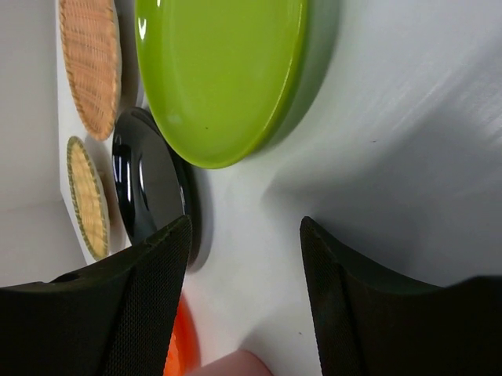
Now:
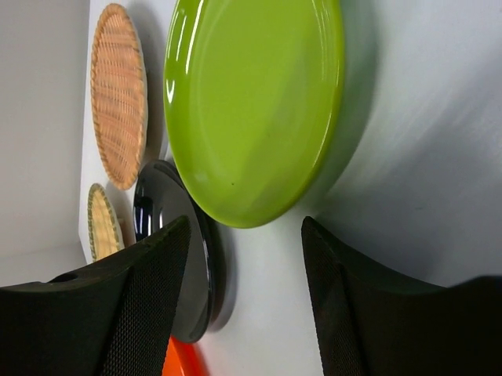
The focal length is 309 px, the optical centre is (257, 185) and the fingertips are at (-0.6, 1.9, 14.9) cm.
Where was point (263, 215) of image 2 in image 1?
[235, 156]
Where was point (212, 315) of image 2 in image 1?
[190, 257]
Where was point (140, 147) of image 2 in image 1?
[115, 95]
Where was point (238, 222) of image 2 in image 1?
[212, 163]
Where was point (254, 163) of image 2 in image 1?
[226, 106]
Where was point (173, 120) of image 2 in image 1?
[146, 62]
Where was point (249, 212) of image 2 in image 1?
[221, 154]
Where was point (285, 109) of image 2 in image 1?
[254, 48]
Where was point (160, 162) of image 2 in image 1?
[136, 109]
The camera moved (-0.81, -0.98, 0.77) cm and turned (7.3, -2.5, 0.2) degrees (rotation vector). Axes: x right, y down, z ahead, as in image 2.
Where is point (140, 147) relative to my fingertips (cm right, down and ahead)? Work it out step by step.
Match in image 1: (115, 95)
Lens distortion: small
Without the rotation = (115, 95) rotated by (-7.3, 2.5, -0.2) degrees = (134, 138)
Parallax in y = 138 - 147 = -9 px, too small to triangulate
Depth ≈ 25.6 cm
Right of the camera = (x - centre x) × depth / focal length = (140 - 257) × 25.6 / 309 = -9.7 cm
Down from the camera = (y - centre y) × depth / focal length = (147 - 185) × 25.6 / 309 = -3.1 cm
Offset = (right, down, depth) - fingertips = (-9.7, -3.1, 25.6) - (-0.6, 1.9, 14.9) = (-9.1, -5.0, 10.7) cm
Is that point where the fingertips would close? no
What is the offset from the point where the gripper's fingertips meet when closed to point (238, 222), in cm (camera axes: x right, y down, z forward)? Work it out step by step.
Match in image 1: (212, 163)
Lens distortion: small
Without the rotation = (212, 163) rotated by (-7.3, 2.5, -0.2) degrees = (226, 203)
Parallax in y = 203 - 222 = -19 px
Pixels from centre = 203 - 185 = 18 px
Depth = (focal length × move down - pixels from centre × move ahead) / parallax = (309 × (-0.98) - 18 × 0.77) / (-19) = (-302.82 - 13.86) / (-19) = -316.68 / (-19) = 16.7 cm
Right of the camera = (x - centre x) × depth / focal length = (238 - 257) × 16.7 / 309 = -1.0 cm
Down from the camera = (y - centre y) × depth / focal length = (222 - 185) × 16.7 / 309 = 2.0 cm
Offset = (right, down, depth) - fingertips = (-1.0, 2.0, 16.7) - (-0.6, 1.9, 14.9) = (-0.4, 0.1, 1.8) cm
Is that point where the fingertips would close? maybe
